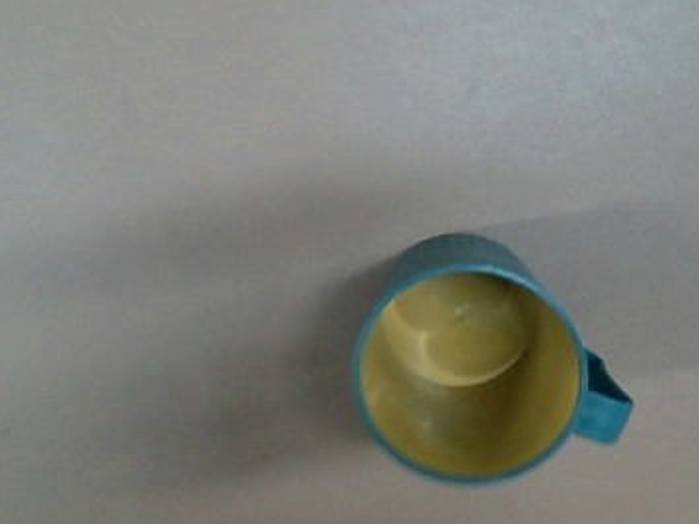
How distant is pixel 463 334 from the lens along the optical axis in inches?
14.17

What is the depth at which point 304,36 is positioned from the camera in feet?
1.141

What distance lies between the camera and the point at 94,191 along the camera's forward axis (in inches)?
14.59

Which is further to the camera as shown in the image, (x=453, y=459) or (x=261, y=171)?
(x=261, y=171)

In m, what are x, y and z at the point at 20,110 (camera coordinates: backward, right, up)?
(-0.367, -0.152, 0.070)

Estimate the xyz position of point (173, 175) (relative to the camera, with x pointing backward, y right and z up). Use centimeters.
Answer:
(-36.5, -8.1, 4.0)

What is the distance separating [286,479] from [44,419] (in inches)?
4.96

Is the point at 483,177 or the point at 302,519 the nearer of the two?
the point at 483,177

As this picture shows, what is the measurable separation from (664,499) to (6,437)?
1.093 feet

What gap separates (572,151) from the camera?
345mm

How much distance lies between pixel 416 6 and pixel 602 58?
0.281ft

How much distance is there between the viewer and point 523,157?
1.140 feet

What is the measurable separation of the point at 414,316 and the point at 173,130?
0.141m

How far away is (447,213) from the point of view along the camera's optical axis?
0.356 m

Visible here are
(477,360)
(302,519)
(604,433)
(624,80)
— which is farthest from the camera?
(302,519)

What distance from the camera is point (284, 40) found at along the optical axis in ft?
1.145

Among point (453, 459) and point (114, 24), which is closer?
point (453, 459)

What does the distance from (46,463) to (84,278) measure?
0.100 meters

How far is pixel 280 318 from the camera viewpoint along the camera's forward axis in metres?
0.373

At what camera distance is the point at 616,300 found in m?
0.355

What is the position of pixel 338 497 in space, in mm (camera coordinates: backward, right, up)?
(-386, -5, -119)

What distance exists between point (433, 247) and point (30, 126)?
0.644 feet

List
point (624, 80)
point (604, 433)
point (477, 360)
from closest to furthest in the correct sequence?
1. point (604, 433)
2. point (624, 80)
3. point (477, 360)
